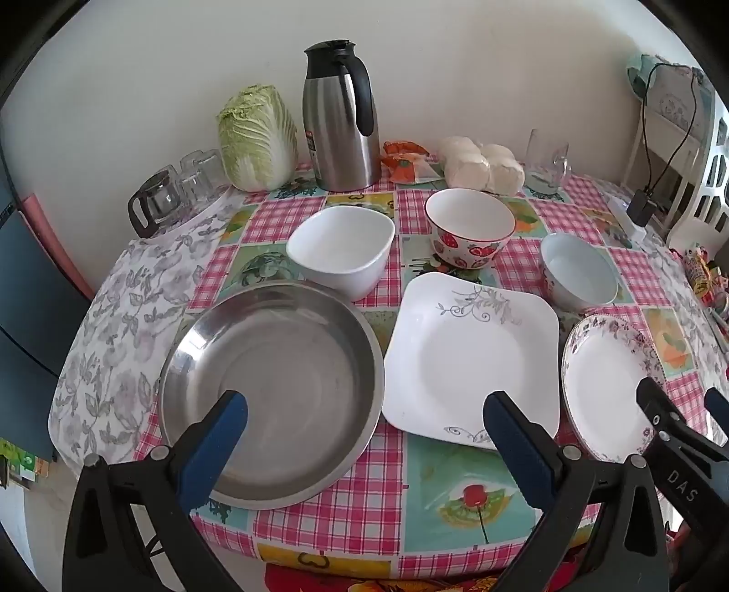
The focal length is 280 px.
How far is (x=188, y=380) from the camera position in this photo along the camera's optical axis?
26.0 cm

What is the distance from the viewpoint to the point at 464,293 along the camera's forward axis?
0.934 ft

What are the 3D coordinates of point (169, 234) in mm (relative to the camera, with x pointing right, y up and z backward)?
(-391, 158, -450)

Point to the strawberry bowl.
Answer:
(469,232)

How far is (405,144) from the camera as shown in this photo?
1.577 feet

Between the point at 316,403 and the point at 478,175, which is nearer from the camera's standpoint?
the point at 316,403

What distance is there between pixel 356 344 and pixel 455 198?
0.237 meters

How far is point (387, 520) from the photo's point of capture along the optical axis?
0.580 feet

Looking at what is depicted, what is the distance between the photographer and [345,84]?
321mm

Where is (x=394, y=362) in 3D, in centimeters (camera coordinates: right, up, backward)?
(2.7, -4.4, -24.2)

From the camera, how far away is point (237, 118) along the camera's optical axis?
13.50 inches

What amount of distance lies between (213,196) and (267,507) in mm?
571

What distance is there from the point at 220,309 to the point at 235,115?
0.327 metres

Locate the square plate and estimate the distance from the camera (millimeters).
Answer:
(474, 355), 257 millimeters

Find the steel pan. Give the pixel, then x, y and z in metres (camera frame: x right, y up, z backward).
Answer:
(274, 392), at (-0.089, -0.079, -0.260)

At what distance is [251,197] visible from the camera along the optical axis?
1.637 feet

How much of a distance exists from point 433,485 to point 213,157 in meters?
0.680

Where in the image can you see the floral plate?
(606,378)

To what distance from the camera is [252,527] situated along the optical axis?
174 mm

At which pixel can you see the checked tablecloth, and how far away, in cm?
[346,506], 18.7 cm

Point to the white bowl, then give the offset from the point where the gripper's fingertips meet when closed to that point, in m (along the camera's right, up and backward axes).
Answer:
(342, 255), offset (-0.027, 0.110, -0.229)

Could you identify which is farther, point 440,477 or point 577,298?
point 577,298

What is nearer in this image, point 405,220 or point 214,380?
point 214,380
